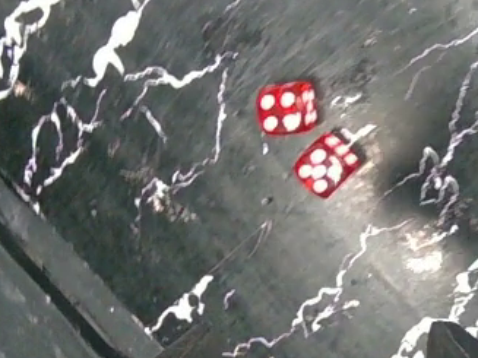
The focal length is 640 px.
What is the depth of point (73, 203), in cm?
27.7
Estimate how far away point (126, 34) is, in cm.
24.9
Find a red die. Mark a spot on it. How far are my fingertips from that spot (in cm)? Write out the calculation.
Where the fingertips would meet: at (324, 330), depth ~ 14.9 cm
Red die: at (287, 100), depth ~ 23.2 cm
Forward = object depth - fingertip depth = 23.2 - 14.9 = 8.3 cm
Right of the fingertips ~ -1.5 cm
Down from the fingertips ~ -7.4 cm
Straight-line distance = sqrt(forward**2 + right**2 + down**2) = sqrt(8.3**2 + (-1.5)**2 + (-7.4)**2) = 11.2 cm
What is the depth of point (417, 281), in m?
0.249
